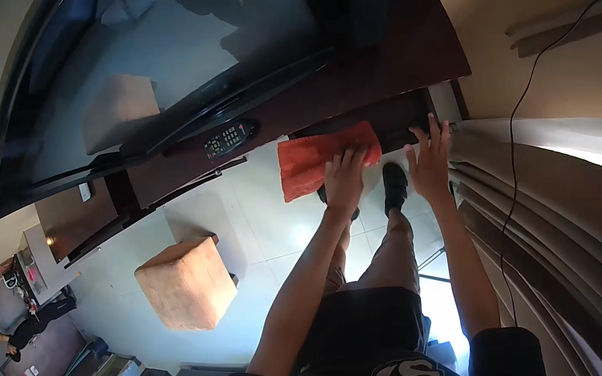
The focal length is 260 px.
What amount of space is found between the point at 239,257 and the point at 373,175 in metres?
0.928

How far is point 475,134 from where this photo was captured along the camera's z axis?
33.56 inches

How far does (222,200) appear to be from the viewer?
147.9 centimetres

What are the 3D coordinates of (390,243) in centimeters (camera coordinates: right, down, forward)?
(25.7, 15.9, 71.3)

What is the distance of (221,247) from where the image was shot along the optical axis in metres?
1.557

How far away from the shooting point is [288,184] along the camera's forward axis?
0.597m

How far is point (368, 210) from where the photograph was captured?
49.10 inches

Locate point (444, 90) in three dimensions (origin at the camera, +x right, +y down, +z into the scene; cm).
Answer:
(64.3, -46.9, 101.7)

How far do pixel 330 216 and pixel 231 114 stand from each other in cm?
30.7

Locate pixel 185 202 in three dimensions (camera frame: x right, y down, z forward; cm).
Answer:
(-75.6, 8.1, 158.3)

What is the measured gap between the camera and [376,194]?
1233 millimetres

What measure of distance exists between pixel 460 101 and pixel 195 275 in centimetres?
153.3

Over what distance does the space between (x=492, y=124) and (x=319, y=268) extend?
2.680ft

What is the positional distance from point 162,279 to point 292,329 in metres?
1.078

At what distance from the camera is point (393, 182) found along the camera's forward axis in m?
1.183

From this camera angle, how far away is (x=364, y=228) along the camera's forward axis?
1.280m

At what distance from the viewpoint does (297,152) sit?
0.599 metres
